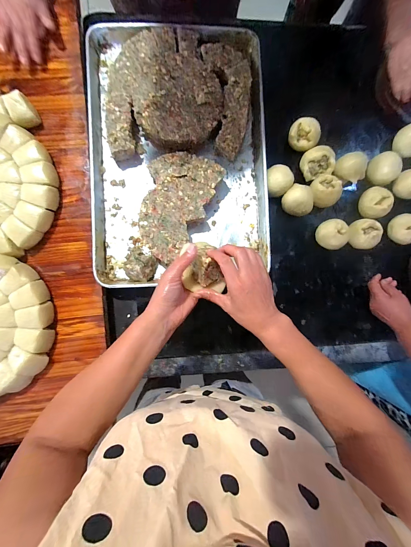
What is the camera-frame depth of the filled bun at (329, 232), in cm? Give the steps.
Opposite edges: (314, 234), (349, 234)
Real span across the line of sight ≈ 8.6 cm
Apparent span = 349 − 314 = 35 px
Focal length ≈ 240 px
Depth = focal length × real span / apparent span = 240 × 8.6 / 35 = 59.0 cm
